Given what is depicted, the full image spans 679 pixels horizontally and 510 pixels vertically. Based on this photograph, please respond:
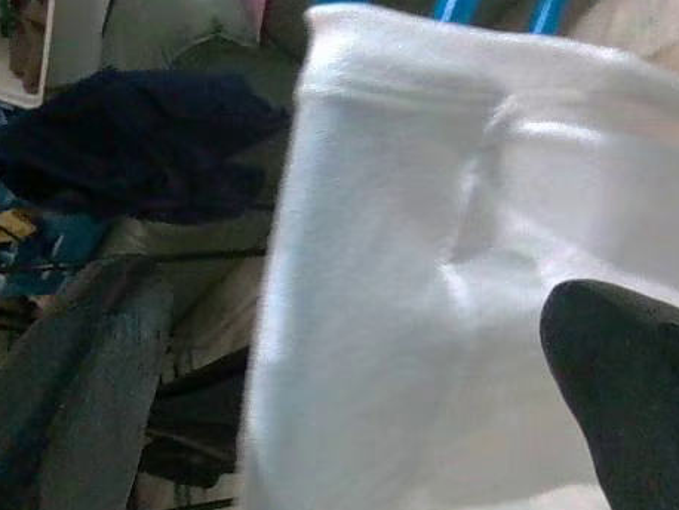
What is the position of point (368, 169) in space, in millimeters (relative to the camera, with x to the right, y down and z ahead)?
(5, -16, 111)

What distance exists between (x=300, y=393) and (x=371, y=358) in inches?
0.67

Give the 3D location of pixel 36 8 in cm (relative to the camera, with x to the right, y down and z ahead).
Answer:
(-55.5, -45.1, 106.7)

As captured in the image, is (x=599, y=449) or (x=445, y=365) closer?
(x=599, y=449)

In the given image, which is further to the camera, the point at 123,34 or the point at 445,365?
the point at 123,34

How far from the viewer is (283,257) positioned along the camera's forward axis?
108mm

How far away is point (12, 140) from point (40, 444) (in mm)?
882

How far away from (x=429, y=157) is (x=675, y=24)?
0.936m

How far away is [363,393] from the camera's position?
12.0 cm

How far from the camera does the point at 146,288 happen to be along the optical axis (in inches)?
3.52

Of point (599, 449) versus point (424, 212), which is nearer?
point (599, 449)

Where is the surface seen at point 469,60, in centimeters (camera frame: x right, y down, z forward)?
(2.4, -3.6, 11.2)

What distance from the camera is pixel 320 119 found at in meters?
0.105

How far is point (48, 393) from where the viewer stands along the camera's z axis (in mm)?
62

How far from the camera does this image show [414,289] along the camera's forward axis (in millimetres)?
122

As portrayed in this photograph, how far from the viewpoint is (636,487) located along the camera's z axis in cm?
8.0

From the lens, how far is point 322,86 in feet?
0.339

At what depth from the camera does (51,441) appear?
6.1 cm

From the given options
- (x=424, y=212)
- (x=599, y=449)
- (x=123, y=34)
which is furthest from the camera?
(x=123, y=34)

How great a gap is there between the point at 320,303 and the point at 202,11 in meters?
0.907

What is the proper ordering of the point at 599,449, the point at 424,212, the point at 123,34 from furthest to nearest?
the point at 123,34, the point at 424,212, the point at 599,449

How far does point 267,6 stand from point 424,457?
858 mm

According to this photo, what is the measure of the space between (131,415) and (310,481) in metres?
0.044
